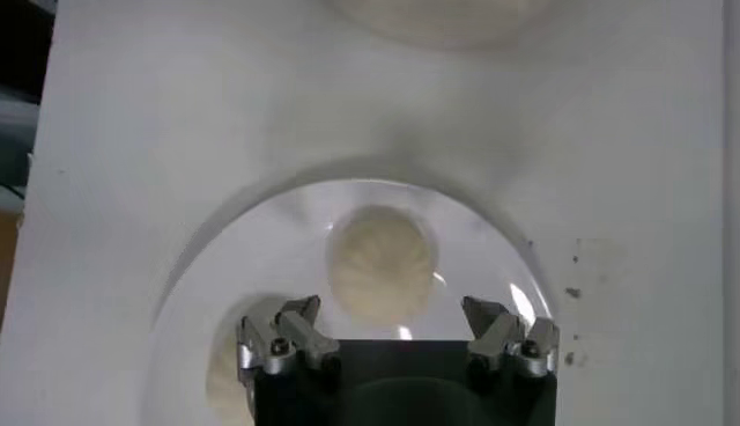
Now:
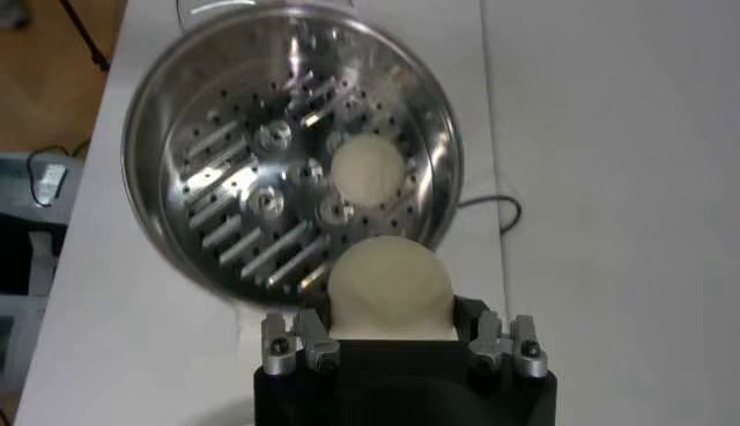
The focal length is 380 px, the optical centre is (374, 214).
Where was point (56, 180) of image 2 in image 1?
out of view
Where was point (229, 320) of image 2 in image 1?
[322, 32]
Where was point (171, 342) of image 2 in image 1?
[240, 53]
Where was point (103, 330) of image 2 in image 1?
[141, 25]
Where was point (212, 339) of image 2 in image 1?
[298, 56]
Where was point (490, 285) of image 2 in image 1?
[703, 28]
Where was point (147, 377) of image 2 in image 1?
[209, 97]
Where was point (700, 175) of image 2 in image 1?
out of view
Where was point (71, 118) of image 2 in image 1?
out of view
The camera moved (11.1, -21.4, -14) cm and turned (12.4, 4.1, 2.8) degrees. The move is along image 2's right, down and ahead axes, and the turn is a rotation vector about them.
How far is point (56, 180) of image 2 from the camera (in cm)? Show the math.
Same point in image 1: out of view, so can't triangulate
Estimated depth ≈ 100.8 cm
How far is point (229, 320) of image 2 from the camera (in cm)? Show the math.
Same point in image 1: (322, 32)
Lens distortion: small
Without the rotation = (322, 32) rotated by (-12.4, -4.1, -2.8) degrees = (292, 126)
Parallax in y = 126 - 320 = -194 px
Pixels from centre = 126 - 214 = -88 px
Depth = (focal length × move down - pixels from centre × move ahead) / parallax = (380 × (-21.4) - (-88) × (-14)) / (-194) = (-8132 - 1232) / (-194) = -9364 / (-194) = 48.3 cm
